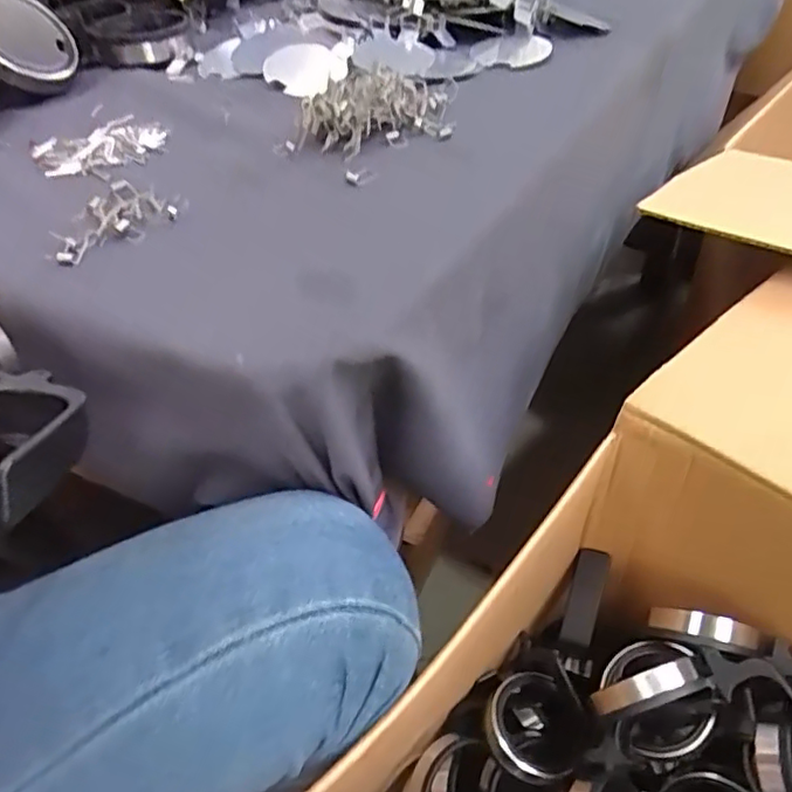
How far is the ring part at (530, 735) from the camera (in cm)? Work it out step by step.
Opposite edges: (534, 671), (534, 785)
True size ~ 7.6 cm
Apparent size = 785 - 671 = 114 px
Focal length ~ 660 px
Distance = focal length * true size / apparent size = 660 * 7.6 / 114 = 44.0 cm
